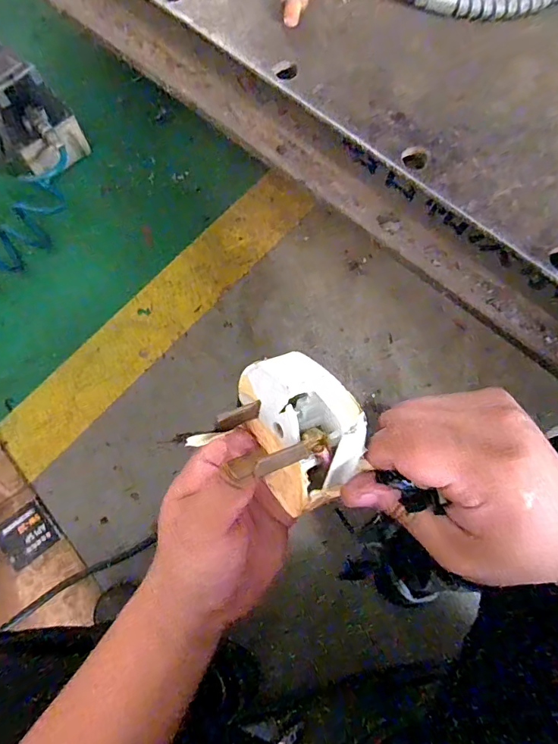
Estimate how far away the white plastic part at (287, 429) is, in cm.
22.7
